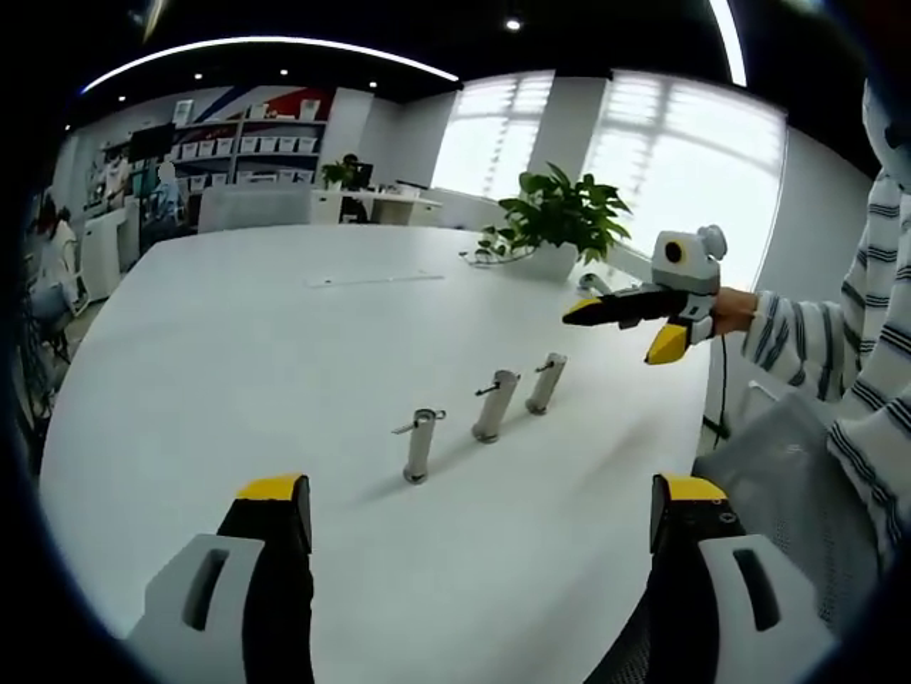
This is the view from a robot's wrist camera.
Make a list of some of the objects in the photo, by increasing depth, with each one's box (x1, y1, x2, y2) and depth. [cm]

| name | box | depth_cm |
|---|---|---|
| silver metal cylinder | [393, 409, 446, 484] | 17.7 |
| silver metal cylinder | [471, 370, 520, 443] | 23.0 |
| silver metal cylinder | [525, 352, 567, 415] | 30.8 |
| green potted plant | [475, 162, 629, 281] | 78.5 |
| green potted plant | [320, 161, 354, 190] | 256.2 |
| white window blind | [433, 73, 554, 200] | 291.7 |
| white storage box | [259, 137, 278, 152] | 293.3 |
| white storage box | [279, 137, 297, 152] | 314.8 |
| white desk | [312, 190, 443, 227] | 326.7 |

